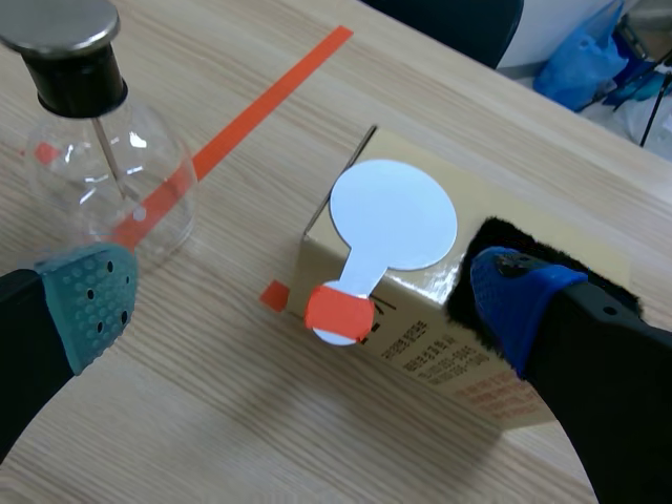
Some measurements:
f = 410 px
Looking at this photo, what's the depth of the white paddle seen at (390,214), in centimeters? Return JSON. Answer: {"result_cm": 22}
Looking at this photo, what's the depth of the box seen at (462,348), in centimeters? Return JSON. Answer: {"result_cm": 21}
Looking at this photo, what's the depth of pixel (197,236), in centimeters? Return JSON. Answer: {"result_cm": 31}
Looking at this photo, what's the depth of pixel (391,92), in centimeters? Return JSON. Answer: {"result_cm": 43}
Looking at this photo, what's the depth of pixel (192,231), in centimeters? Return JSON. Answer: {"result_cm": 31}
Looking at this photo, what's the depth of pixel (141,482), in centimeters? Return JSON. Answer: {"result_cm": 23}
